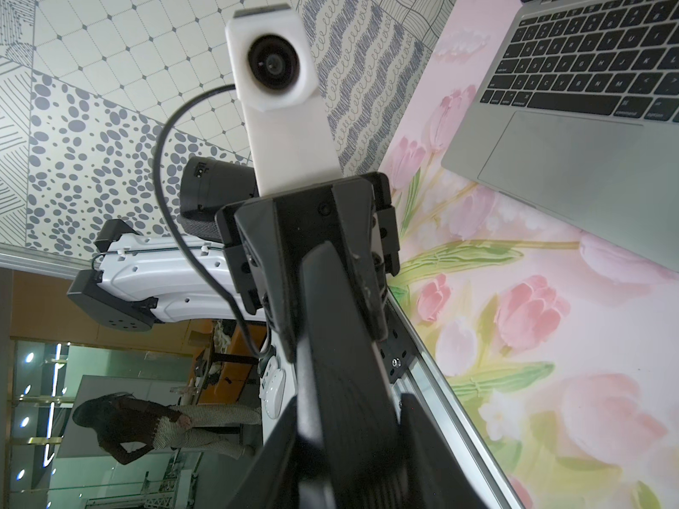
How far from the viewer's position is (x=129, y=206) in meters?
0.602

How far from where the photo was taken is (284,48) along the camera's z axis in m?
0.121

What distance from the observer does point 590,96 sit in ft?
0.871

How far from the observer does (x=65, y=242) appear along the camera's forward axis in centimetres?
60.8

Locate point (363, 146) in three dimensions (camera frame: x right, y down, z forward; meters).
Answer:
(0.057, -0.237, 0.662)

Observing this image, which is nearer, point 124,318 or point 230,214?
point 230,214

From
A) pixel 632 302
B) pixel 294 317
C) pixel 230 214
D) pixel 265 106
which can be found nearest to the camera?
pixel 294 317

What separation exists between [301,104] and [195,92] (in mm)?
512

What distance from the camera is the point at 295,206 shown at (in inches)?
5.92

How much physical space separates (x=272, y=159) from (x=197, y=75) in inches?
19.63

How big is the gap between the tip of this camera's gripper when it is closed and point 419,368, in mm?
334

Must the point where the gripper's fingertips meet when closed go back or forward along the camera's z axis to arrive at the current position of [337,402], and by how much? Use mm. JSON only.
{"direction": "back", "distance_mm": 20}

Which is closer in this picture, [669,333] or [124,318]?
[669,333]

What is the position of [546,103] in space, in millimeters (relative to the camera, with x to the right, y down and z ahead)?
(231, -157, 305)

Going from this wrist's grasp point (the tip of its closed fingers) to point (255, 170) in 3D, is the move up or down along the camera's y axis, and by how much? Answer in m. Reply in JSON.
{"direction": "up", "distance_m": 0.092}

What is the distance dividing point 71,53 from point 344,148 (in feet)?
1.590

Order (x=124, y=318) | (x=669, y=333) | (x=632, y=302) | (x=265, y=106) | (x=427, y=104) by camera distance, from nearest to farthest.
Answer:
(x=265, y=106) < (x=669, y=333) < (x=632, y=302) < (x=124, y=318) < (x=427, y=104)

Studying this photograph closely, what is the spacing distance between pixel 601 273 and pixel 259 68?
29.9 centimetres

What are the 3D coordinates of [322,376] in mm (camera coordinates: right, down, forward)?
(-4, 31, 79)

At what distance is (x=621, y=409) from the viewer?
0.684 ft

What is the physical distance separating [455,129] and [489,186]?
135 millimetres

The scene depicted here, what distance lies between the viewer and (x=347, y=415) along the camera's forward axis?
0.075 meters

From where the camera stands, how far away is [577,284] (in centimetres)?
25.1

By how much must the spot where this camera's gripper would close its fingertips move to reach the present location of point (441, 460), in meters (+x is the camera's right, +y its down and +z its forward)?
(0.019, -0.004, -0.030)

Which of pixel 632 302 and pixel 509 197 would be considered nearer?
pixel 632 302

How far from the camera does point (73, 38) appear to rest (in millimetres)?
460

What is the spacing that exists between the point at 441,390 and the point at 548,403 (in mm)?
125
